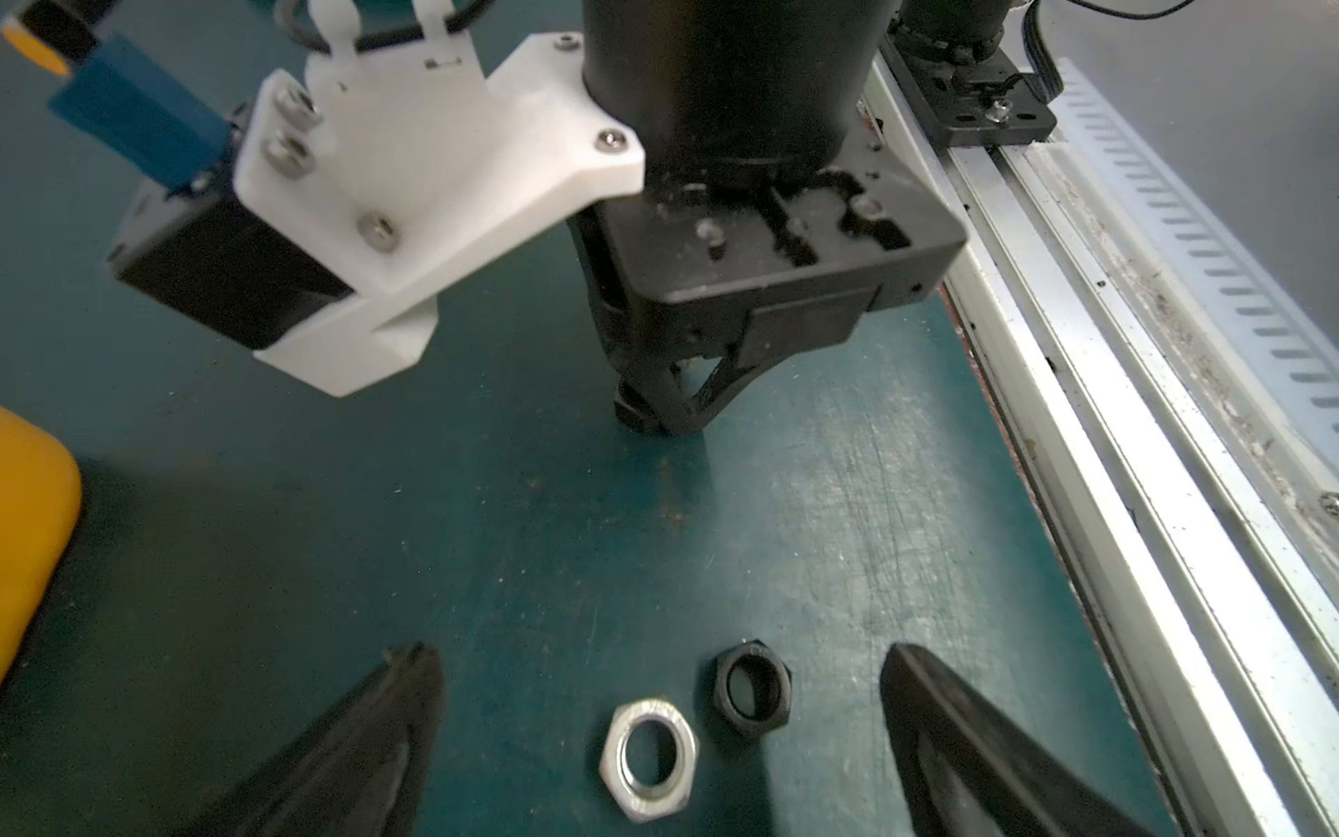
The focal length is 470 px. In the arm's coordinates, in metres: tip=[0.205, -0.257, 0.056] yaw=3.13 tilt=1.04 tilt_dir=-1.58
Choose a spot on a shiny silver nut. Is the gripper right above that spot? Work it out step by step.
Shiny silver nut: pixel (648, 803)
Going straight down, the gripper lands at: (663, 686)
Gap right in the picture: about -0.004 m
Gap up in the picture: about -0.025 m
Picture right, in the arm's axes = (cos(yaw), sin(yaw)) = (cos(3.13), sin(3.13)) = (-1.000, 0.012)
Picture up, in the arm's axes = (-sin(yaw), cos(yaw)) = (-0.012, -1.000)
Move = gap right * picture right + gap up * picture up = -0.004 * (-1.000, 0.012) + (-0.025) * (-0.012, -1.000) = (0.004, 0.025) m
New position = tip + move = (0.205, -0.257) + (0.004, 0.025) = (0.209, -0.232) m
Distance to move = sqrt(0.004^2 + 0.025^2) = 0.025 m
Lined up (within 0.02 m)? 0.025 >= 0.02, so no
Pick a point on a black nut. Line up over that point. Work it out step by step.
Black nut: pixel (755, 658)
Going straight down, the gripper lands at: (663, 686)
Gap right in the picture: about 0.026 m
Gap up in the picture: about 0.005 m
Picture right, in the arm's axes = (cos(yaw), sin(yaw)) = (cos(3.13), sin(3.13)) = (-1.000, 0.012)
Picture up, in the arm's axes = (-sin(yaw), cos(yaw)) = (-0.012, -1.000)
Move = gap right * picture right + gap up * picture up = 0.026 * (-1.000, 0.012) + 0.005 * (-0.012, -1.000) = (-0.026, -0.005) m
New position = tip + move = (0.205, -0.257) + (-0.026, -0.005) = (0.179, -0.262) m
Distance to move = sqrt((-0.026)^2 + (-0.005)^2) = 0.026 m
Lined up before moving (within 0.02 m)? 0.026 >= 0.02, so no
